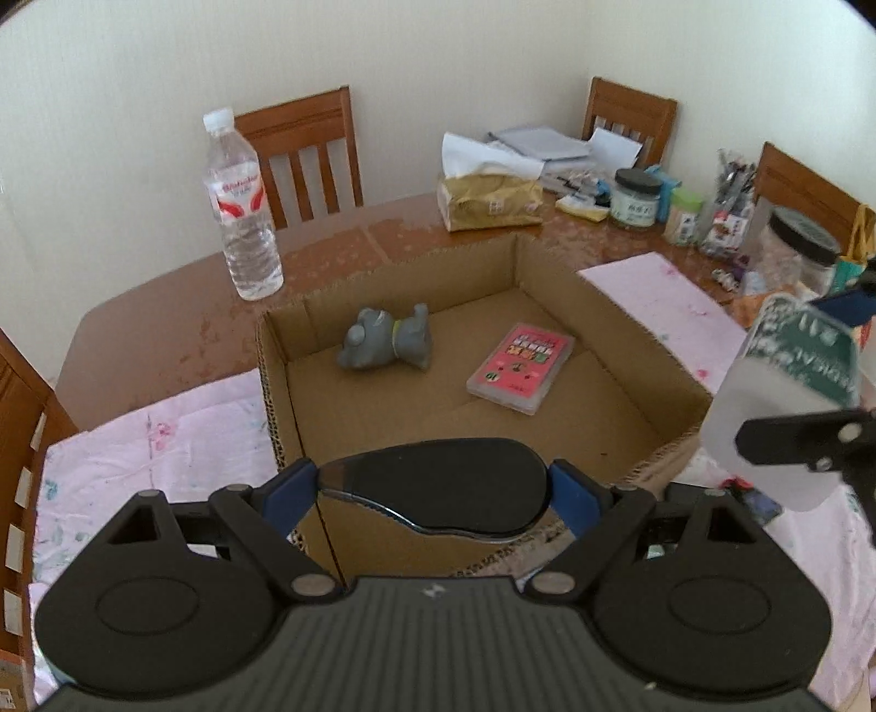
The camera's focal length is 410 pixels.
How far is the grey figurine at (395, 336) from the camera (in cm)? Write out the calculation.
True span: about 6.5 cm
Endpoints: (345, 335), (430, 337)
Apparent span = sqrt((430 - 345)^2 + (337 - 335)^2) = 85 px
Distance from the camera = focal length * true span / apparent span = 410 * 6.5 / 85 = 31.4 cm
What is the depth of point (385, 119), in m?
1.070
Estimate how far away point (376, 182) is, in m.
1.199
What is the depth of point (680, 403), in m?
0.237
